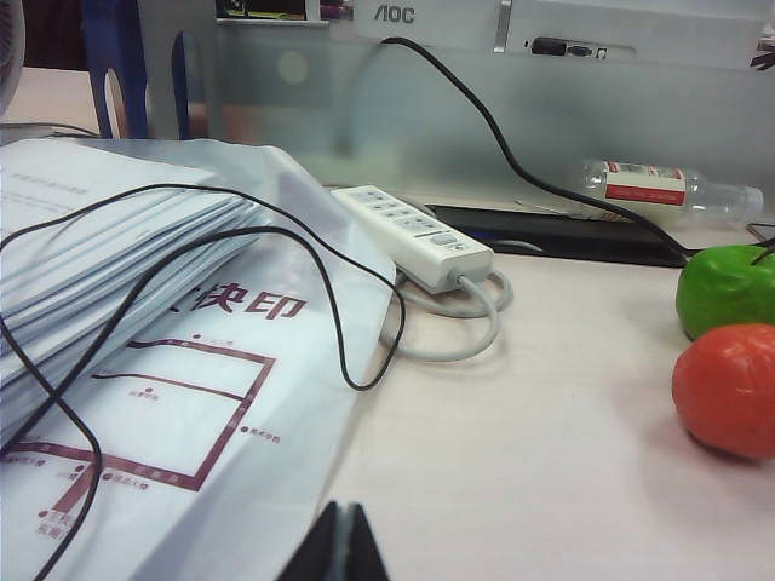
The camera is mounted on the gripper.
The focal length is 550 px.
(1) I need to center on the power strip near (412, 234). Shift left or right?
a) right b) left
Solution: a) right
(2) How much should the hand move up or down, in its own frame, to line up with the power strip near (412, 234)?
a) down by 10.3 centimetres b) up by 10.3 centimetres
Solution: a) down by 10.3 centimetres
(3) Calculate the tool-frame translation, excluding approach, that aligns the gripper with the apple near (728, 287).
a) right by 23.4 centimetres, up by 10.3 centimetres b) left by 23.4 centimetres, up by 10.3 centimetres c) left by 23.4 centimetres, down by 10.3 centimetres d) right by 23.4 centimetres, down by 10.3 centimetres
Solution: d) right by 23.4 centimetres, down by 10.3 centimetres
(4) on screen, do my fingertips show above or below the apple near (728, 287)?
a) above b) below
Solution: b) below
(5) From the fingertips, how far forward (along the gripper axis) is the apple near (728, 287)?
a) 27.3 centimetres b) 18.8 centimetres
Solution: a) 27.3 centimetres
